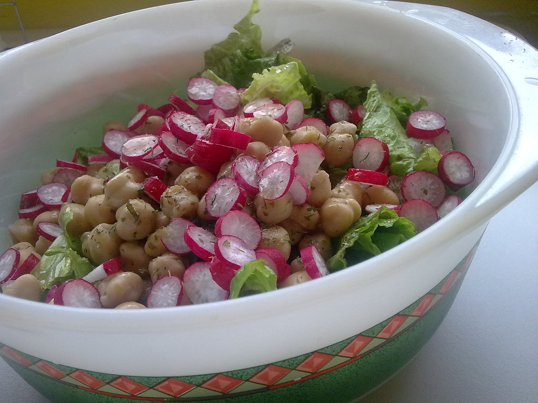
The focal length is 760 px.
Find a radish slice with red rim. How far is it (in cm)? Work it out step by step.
Location: (77, 294)
Endpoints: (54, 292), (100, 296)
Apparent size = √((100 - 54)² + (296 - 292)²) = 46 px
Actual size ≈ 1.5 cm
Distance = focal length × actual size / apparent size = 760 × 1.5 / 46 = 24.8 cm
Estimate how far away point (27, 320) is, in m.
0.196
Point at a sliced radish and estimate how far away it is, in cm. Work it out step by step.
Location: (239, 227)
Endpoints: (218, 219), (261, 237)
Apparent size = √((261 - 218)² + (237 - 219)²) = 47 px
Actual size ≈ 1.5 cm
Distance = focal length × actual size / apparent size = 760 × 1.5 / 47 = 24.3 cm
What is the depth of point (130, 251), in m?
0.268
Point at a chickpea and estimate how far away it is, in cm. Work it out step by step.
Location: (120, 288)
Endpoints: (101, 295), (143, 280)
Apparent size = √((143 - 101)² + (295 - 280)²) = 45 px
Actual size ≈ 1.5 cm
Distance = focal length × actual size / apparent size = 760 × 1.5 / 45 = 25.3 cm
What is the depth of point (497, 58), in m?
0.272
